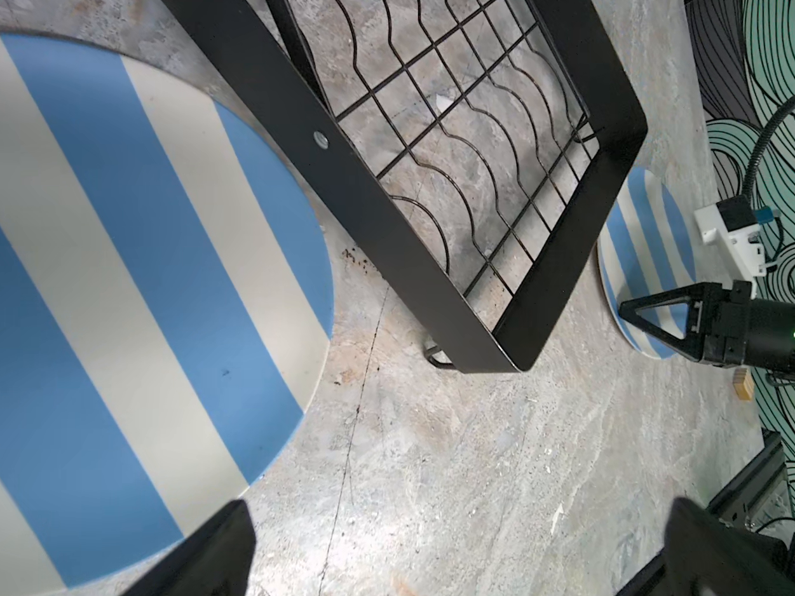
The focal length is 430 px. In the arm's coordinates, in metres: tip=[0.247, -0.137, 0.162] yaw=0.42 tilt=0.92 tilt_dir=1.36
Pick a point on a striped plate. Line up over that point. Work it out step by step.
Striped plate: pixel (96, 270)
Going straight down, the gripper lands at: (266, 446)
Offset right in the image ≈ -0.074 m
Offset up in the image ≈ 0.072 m
Image right, in the arm's axes = (cos(yaw), sin(yaw)) = (cos(0.42), sin(0.42)) = (0.913, 0.408)
Image up, in the arm's axes = (-sin(yaw), cos(yaw)) = (-0.408, 0.913)
Move = offset right × image right + offset up × image up = -0.074 × (0.913, 0.408) + 0.072 × (-0.408, 0.913) = (-0.097, 0.036) m
New position = tip + move = (0.247, -0.137) + (-0.097, 0.036) = (0.150, -0.101) m
Distance to move = √((-0.097)² + 0.036²) = 0.103 m
Already lined up (within 0.02 m)? 0.103 ≥ 0.02, so no
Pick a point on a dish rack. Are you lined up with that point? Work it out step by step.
Dish rack: pixel (385, 8)
Going straight down, the gripper lands at: (266, 446)
Offset right in the image ≈ 0.045 m
Offset up in the image ≈ 0.251 m
Image right, in the arm's axes = (cos(yaw), sin(yaw)) = (cos(0.42), sin(0.42)) = (0.913, 0.408)
Image up, in the arm's axes = (-sin(yaw), cos(yaw)) = (-0.408, 0.913)
Move = offset right × image right + offset up × image up = 0.045 × (0.913, 0.408) + 0.251 × (-0.408, 0.913) = (-0.061, 0.248) m
New position = tip + move = (0.247, -0.137) + (-0.061, 0.248) = (0.186, 0.111) m
Distance to move = √((-0.061)² + 0.248²) = 0.255 m
Lined up (within 0.02 m)? 0.255 ≥ 0.02, so no
